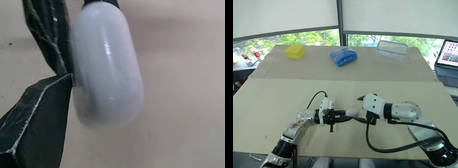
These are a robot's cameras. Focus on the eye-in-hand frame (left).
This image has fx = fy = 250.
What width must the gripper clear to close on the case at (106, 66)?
1.0 inches
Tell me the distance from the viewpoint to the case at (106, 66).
3.6 inches
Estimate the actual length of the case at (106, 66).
1.9 inches
